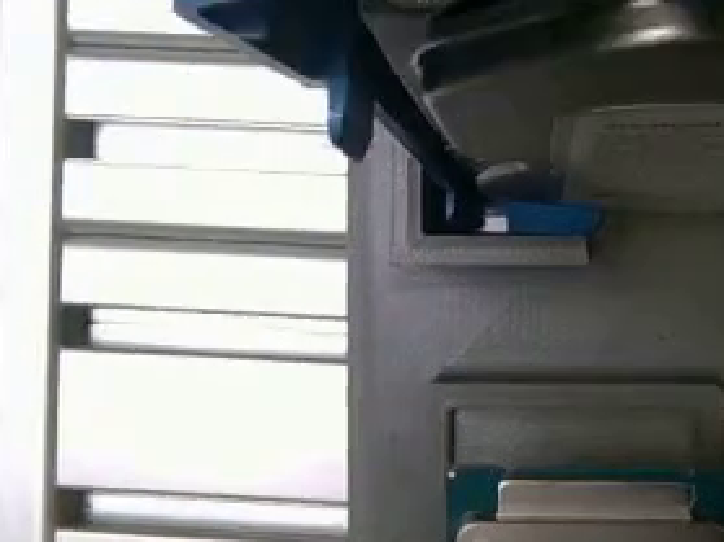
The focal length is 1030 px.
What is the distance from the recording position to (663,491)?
139 millimetres

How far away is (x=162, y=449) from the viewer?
0.228 m

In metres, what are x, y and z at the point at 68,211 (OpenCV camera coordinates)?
(-0.062, -0.013, 0.230)

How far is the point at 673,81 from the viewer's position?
2.85 inches

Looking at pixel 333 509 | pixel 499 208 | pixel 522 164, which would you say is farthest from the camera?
pixel 333 509

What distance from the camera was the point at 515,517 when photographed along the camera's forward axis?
137mm

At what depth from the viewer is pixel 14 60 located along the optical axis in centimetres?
23.1

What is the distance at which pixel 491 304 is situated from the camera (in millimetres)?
206

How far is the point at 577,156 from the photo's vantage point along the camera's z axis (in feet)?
0.384

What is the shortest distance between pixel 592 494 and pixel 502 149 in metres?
0.056

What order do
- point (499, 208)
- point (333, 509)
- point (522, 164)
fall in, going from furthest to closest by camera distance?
point (333, 509) → point (499, 208) → point (522, 164)

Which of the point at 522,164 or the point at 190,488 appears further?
the point at 190,488

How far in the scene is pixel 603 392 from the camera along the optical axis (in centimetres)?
19.4

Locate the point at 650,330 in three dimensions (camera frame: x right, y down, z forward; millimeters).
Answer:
(58, 12, 200)

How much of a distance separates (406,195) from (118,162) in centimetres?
8.3

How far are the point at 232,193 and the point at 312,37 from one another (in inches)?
6.10

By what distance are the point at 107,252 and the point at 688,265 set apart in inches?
4.84

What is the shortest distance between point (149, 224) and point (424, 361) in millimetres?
67

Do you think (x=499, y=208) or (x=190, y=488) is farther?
(x=190, y=488)

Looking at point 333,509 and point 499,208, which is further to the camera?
point 333,509

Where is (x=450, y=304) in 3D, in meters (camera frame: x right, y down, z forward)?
(0.018, 0.007, 0.208)

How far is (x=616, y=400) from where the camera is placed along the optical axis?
0.634 ft
